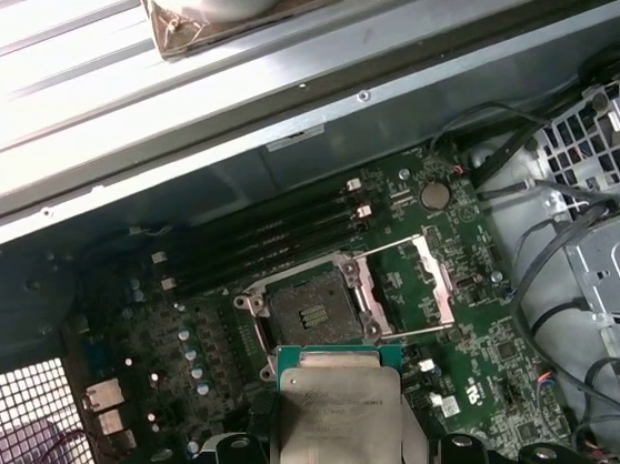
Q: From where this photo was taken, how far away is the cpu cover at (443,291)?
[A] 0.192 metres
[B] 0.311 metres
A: [B]
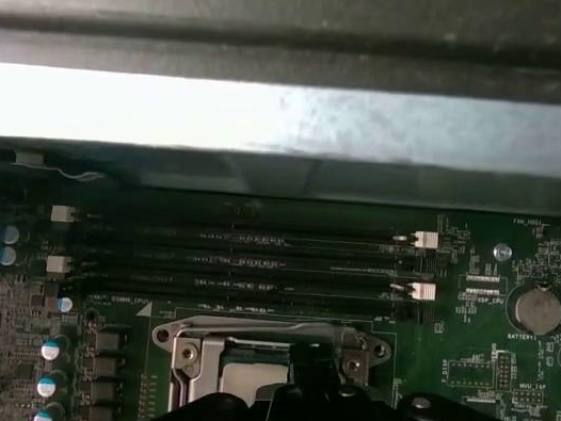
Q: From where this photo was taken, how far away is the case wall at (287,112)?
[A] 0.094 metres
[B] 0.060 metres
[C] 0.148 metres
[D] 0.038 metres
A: [D]
